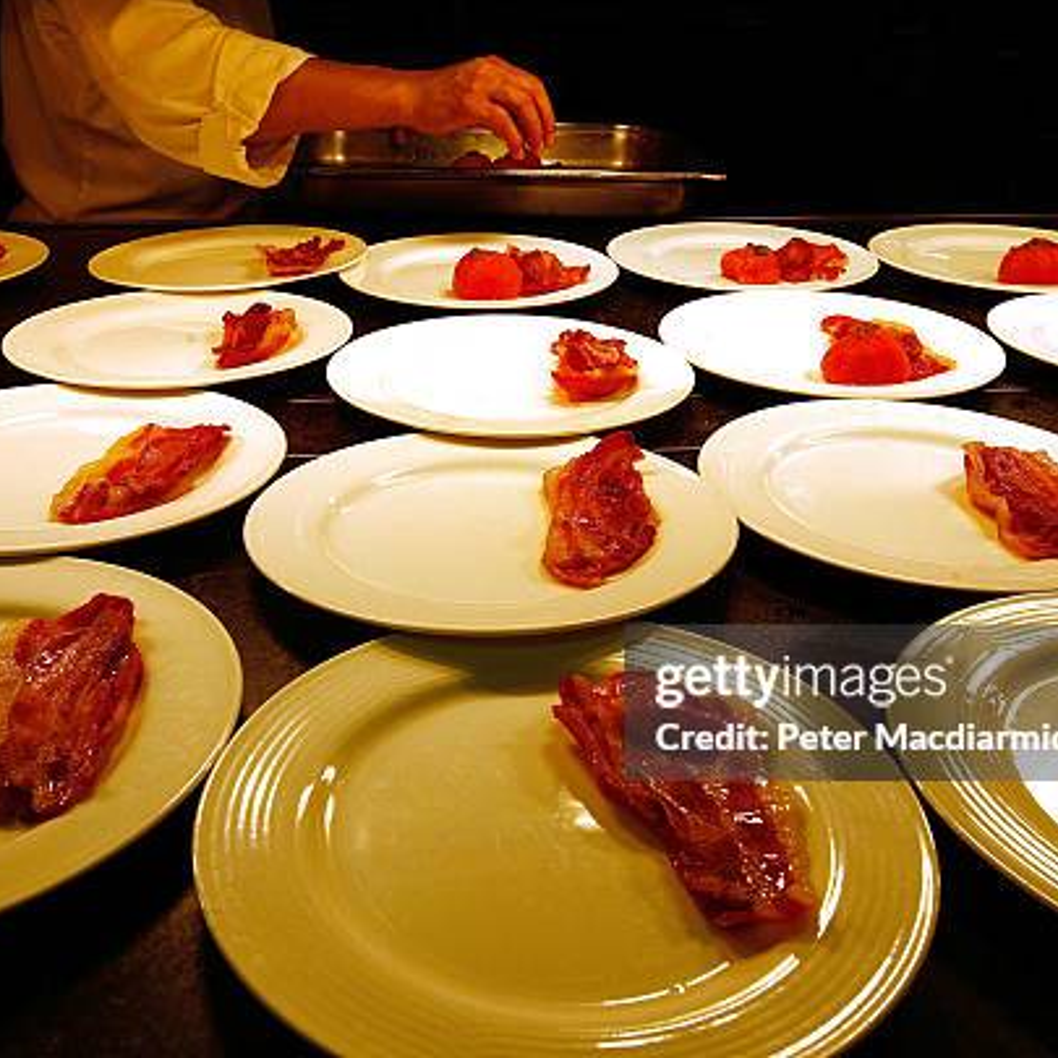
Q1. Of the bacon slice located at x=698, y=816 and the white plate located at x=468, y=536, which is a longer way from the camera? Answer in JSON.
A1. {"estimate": "white plate"}

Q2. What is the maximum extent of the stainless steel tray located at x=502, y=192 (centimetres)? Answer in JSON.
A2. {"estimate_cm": 45}

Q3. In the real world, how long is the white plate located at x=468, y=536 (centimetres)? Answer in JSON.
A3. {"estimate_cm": 28}

